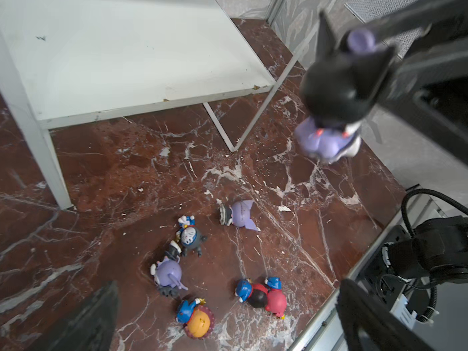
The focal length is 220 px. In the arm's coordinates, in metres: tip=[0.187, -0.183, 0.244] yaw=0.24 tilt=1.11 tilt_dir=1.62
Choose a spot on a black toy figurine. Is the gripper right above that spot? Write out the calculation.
Black toy figurine: pixel (335, 93)
Going straight down, the gripper lands at: (156, 319)
Offset right in the picture ≈ 0.030 m
Offset up in the picture ≈ 0.069 m
Picture right, in the arm's axes = (cos(yaw), sin(yaw)) = (cos(0.24), sin(0.24)) = (0.971, 0.238)
Picture up, in the arm's axes = (-sin(yaw), cos(yaw)) = (-0.238, 0.971)
Move = offset right · picture right + offset up · picture up = 0.030 · (0.971, 0.238) + 0.069 · (-0.238, 0.971) = (0.013, 0.074) m
Goal = tip + move = (0.187, -0.183) + (0.013, 0.074) = (0.200, -0.109) m
Length of the move = √(0.013² + 0.074²) = 0.075 m
Lined up (within 0.02 m)? 0.075 ≥ 0.02, so no
